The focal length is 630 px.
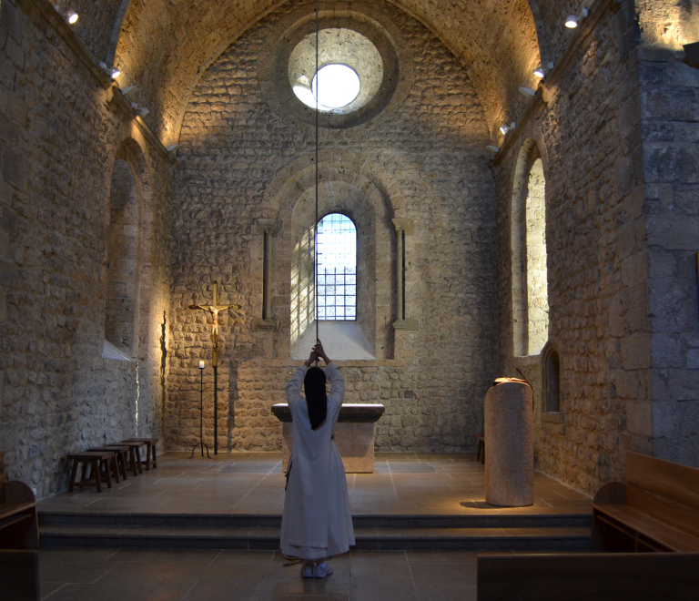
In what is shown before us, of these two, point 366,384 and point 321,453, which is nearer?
point 321,453

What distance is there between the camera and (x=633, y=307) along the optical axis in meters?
5.99

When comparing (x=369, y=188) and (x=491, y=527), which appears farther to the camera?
(x=369, y=188)

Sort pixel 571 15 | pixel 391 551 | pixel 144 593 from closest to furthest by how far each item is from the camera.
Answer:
1. pixel 144 593
2. pixel 391 551
3. pixel 571 15

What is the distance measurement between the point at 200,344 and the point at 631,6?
8266 mm

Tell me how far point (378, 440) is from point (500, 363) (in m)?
2.50

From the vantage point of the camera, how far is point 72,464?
7402mm

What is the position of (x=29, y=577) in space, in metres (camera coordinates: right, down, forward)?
(-1.49, 1.29, 2.96)

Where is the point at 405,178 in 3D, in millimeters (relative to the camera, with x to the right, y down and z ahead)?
(1016, -2221, 11492)

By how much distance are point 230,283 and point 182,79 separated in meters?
3.71

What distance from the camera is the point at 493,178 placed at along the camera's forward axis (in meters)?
11.5

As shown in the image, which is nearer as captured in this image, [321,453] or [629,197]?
[321,453]

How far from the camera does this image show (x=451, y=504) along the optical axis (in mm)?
6273

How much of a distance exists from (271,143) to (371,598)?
9.00m

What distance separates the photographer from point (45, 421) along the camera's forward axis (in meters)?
6.84

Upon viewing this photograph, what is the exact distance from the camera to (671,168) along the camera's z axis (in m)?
5.86

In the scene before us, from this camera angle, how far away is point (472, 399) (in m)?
11.1

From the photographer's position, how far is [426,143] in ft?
38.0

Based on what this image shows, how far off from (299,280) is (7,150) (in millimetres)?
6180

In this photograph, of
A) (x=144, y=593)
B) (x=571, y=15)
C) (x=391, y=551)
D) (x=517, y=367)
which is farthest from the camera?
(x=517, y=367)

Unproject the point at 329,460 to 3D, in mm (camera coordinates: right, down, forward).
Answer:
(-140, 1140, 4520)

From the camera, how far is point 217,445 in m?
10.5

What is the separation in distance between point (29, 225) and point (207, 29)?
599 centimetres
